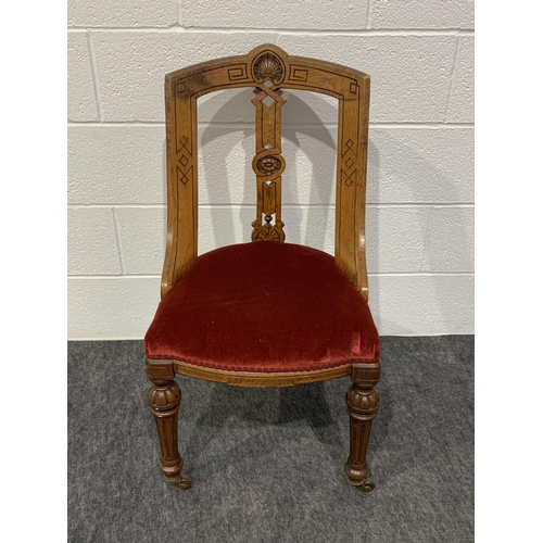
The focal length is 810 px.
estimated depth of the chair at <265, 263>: 1.5 m
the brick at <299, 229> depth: 1.8 m
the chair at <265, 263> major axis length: 0.8 m
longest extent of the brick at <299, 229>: 0.7 m
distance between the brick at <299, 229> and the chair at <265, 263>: 0.3 m
